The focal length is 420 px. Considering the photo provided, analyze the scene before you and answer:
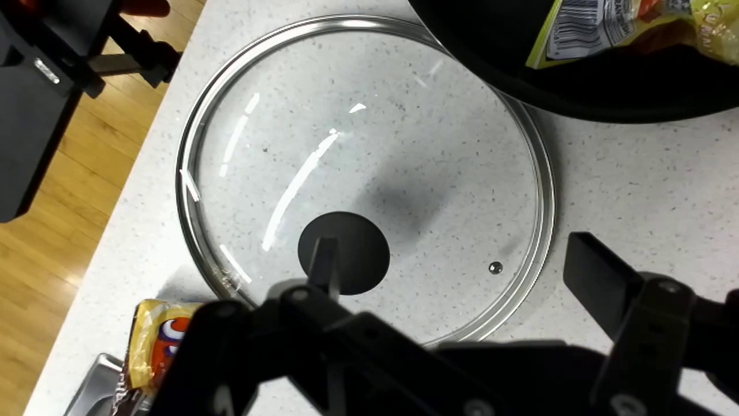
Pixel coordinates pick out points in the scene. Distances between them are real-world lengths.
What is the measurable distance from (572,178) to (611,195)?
0.03 metres

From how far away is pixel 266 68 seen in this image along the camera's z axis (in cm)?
28.9

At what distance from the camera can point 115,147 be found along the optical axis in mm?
1302

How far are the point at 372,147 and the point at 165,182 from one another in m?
0.17

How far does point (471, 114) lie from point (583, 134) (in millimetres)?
75

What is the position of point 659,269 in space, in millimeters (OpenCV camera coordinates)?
(210, 49, 309)

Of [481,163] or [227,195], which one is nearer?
[481,163]

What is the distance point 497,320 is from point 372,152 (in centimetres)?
17.0

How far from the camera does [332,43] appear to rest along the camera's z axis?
27.8 cm

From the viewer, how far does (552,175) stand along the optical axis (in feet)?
0.94

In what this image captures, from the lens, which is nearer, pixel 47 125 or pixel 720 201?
pixel 720 201

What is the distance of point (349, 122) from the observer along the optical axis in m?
0.30

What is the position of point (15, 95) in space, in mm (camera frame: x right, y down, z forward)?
(-290, -87, 341)

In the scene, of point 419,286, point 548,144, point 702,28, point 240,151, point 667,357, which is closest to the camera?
point 667,357

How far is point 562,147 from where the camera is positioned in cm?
28.6

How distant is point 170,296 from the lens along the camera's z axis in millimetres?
375

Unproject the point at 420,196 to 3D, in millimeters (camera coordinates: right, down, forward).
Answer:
(34, -5, 310)

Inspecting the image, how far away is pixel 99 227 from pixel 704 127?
64.29 inches

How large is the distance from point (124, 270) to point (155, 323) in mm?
66

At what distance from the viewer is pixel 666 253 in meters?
0.30

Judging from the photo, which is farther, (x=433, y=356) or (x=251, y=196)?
(x=251, y=196)

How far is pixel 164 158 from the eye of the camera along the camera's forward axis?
0.33 m

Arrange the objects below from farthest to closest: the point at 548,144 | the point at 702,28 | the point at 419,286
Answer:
the point at 419,286
the point at 548,144
the point at 702,28
